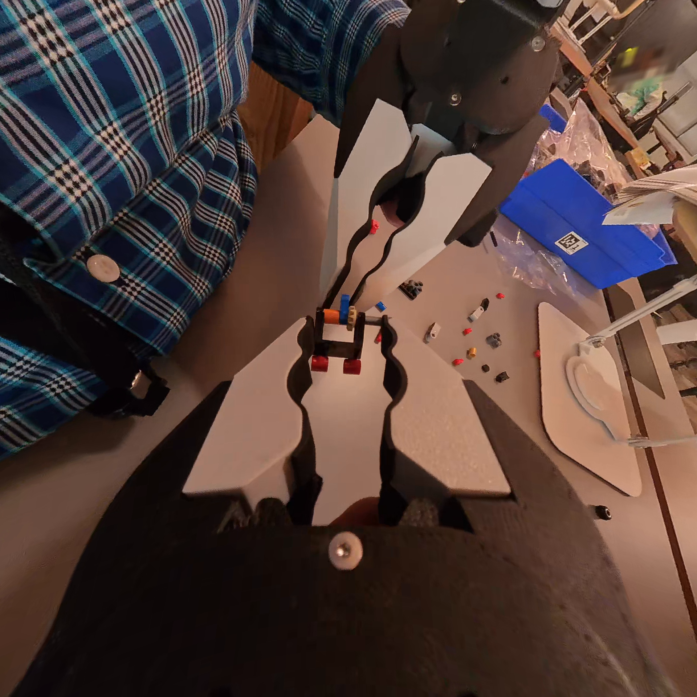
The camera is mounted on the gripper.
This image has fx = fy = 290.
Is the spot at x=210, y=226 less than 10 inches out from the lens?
Yes
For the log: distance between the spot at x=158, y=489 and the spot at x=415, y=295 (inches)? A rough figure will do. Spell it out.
Eleven inches
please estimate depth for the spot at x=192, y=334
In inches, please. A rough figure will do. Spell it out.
Seven inches
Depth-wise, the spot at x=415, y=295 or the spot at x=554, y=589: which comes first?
The spot at x=554, y=589
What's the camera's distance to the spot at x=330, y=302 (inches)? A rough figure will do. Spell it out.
Six inches
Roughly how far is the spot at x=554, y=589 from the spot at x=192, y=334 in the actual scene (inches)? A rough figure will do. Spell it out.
Eight inches
